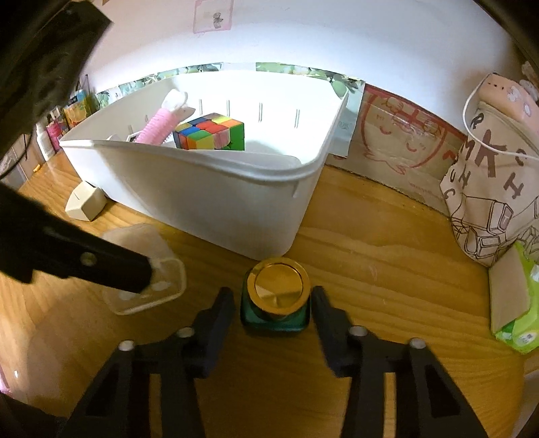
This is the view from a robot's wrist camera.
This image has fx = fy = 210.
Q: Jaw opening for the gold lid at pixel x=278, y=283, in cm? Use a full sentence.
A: Side to side, the width of the gold lid at pixel x=278, y=283 is about 3 cm.
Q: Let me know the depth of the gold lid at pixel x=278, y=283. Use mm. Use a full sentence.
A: The gold lid at pixel x=278, y=283 sits 98 mm from the camera.
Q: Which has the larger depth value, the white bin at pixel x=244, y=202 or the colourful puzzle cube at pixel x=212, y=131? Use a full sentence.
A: Of the two, the white bin at pixel x=244, y=202 and the colourful puzzle cube at pixel x=212, y=131, the farther is the colourful puzzle cube.
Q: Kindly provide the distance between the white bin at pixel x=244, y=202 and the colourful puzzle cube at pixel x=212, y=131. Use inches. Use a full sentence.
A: Measured point to point, the white bin at pixel x=244, y=202 and the colourful puzzle cube at pixel x=212, y=131 are 4 in apart.
